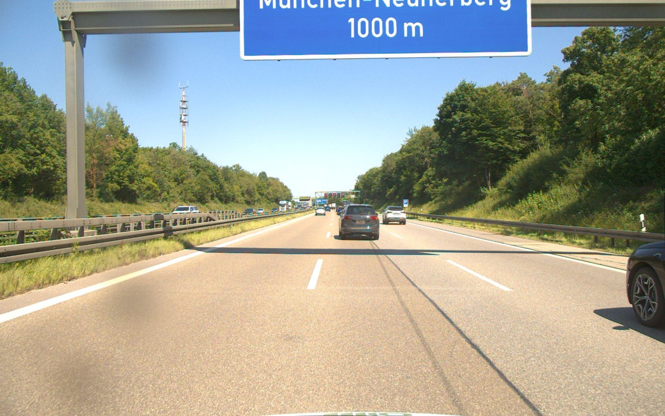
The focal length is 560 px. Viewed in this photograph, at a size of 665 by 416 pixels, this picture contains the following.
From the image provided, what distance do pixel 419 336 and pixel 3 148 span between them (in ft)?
198

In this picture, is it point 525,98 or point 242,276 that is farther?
point 525,98

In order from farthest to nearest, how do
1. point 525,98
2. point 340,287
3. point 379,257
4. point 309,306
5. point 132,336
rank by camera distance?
point 525,98, point 379,257, point 340,287, point 309,306, point 132,336

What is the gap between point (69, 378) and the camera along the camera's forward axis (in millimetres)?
4965

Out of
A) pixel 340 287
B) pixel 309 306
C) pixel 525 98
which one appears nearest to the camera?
pixel 309 306

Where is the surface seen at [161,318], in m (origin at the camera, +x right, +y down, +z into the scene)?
(-2.39, 1.47, 7.59)

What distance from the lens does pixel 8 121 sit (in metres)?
55.3

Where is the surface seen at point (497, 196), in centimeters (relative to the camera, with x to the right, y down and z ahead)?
(1615, -82, 5667)

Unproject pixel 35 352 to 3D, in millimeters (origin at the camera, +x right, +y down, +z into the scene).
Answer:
(-3178, 1472, 5870)

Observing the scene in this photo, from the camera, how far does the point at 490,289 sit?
415 inches

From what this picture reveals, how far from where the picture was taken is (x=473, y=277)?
1239 centimetres

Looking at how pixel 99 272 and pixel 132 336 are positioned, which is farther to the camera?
pixel 99 272

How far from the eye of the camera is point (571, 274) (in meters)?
13.1

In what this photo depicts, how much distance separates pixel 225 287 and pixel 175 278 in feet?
5.30

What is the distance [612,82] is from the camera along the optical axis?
2670 cm

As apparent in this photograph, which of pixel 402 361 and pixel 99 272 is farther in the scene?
pixel 99 272

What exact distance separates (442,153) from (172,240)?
53.5 metres

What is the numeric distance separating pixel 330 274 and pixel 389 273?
139 cm

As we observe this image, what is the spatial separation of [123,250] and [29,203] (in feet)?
162

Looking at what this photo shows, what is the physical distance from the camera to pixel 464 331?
6.80 m

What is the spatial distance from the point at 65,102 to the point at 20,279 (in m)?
7.17

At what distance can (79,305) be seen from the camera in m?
8.51

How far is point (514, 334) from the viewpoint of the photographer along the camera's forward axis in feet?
22.5
